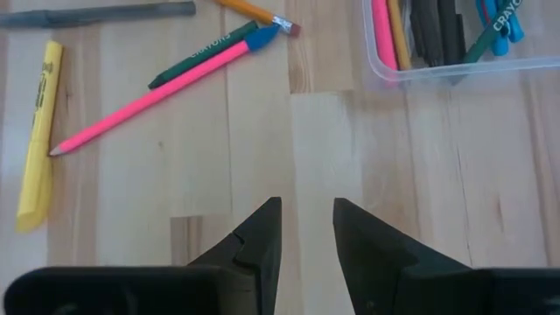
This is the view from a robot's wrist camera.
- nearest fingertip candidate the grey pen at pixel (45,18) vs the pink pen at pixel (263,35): the pink pen
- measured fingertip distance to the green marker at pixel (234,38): 14.4 centimetres
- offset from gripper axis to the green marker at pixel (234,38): 4.4 centimetres left, 6.6 centimetres up
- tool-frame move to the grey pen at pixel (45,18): 18.8 centimetres left, 8.1 centimetres up, 14.0 centimetres forward
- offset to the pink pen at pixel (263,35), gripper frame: 2.3 centimetres left, 6.7 centimetres up, 11.9 centimetres forward
